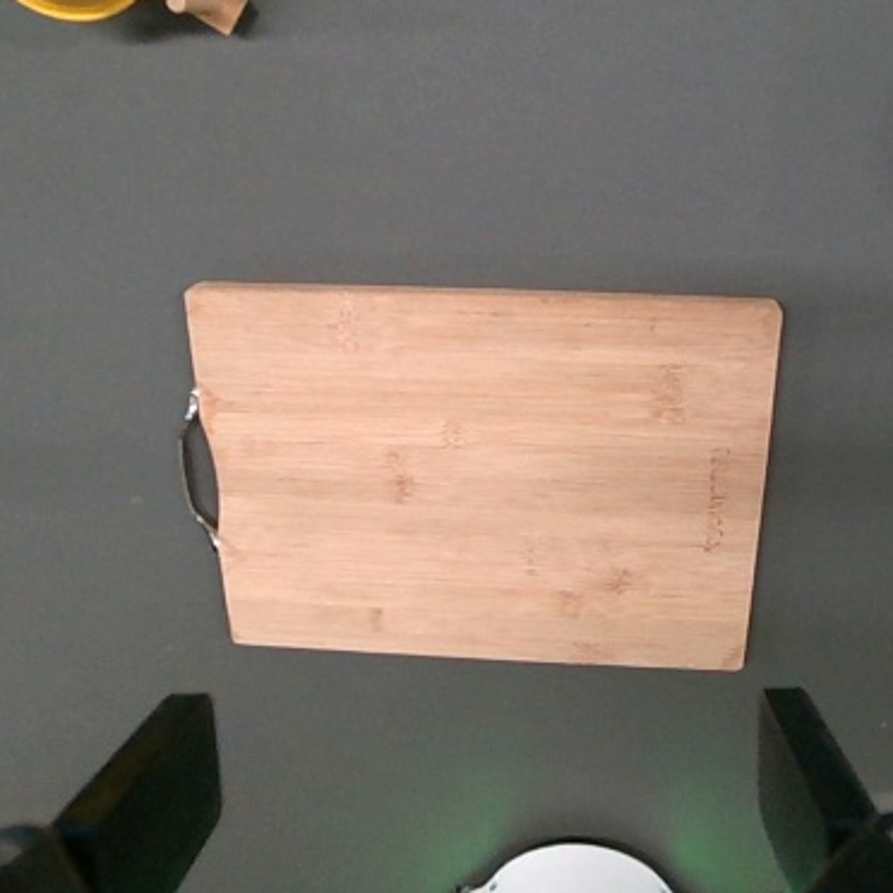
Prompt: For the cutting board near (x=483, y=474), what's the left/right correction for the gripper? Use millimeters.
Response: 29 left

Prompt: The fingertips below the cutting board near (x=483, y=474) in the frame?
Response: yes

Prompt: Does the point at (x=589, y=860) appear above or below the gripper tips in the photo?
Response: below

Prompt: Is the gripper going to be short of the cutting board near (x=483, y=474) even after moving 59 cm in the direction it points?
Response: no

